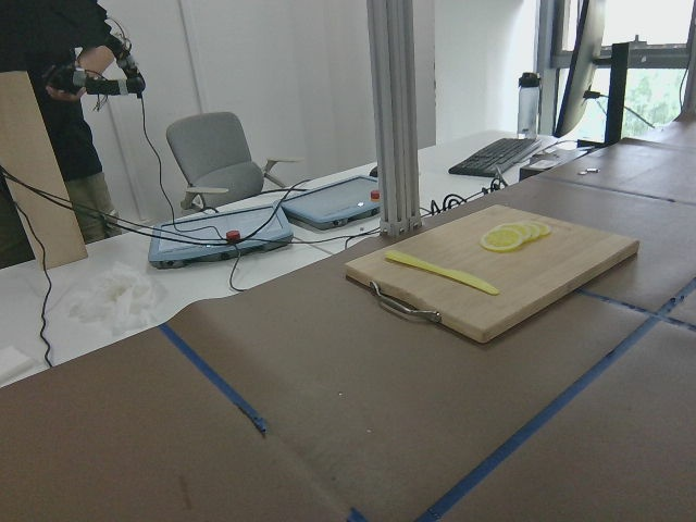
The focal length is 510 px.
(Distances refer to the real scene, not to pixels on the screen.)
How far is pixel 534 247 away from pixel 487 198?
27.3 cm

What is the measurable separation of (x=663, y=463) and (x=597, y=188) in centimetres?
68.7

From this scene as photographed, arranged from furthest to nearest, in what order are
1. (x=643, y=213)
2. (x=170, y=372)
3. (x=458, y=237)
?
(x=643, y=213)
(x=458, y=237)
(x=170, y=372)

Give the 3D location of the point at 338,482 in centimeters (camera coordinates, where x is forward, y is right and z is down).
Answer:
(38.2, -0.7, 16.5)

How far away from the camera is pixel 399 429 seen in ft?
1.401

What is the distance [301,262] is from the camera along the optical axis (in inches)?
39.15

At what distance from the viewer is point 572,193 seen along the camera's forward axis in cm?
93.5

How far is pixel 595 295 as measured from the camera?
594 millimetres

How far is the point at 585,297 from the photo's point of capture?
59.4 centimetres

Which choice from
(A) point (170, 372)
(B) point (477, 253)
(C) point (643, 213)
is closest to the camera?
(A) point (170, 372)

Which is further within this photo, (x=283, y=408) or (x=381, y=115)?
(x=381, y=115)

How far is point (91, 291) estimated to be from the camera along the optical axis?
886 mm

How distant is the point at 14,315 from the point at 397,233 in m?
0.688

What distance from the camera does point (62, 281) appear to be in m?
1.009

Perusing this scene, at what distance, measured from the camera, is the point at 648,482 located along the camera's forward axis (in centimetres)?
35.9

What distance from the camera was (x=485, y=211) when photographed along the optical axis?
2.736 ft

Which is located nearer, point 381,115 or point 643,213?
point 381,115

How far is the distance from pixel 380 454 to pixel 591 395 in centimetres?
19.6

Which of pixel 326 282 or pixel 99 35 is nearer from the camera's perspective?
pixel 326 282

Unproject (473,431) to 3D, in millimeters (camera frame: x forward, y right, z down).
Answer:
(418, 103, 138)

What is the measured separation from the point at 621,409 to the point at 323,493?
258 millimetres

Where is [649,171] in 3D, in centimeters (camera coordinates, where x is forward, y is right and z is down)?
(102.3, 61.1, -18.8)

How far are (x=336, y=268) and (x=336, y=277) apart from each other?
3.0 cm
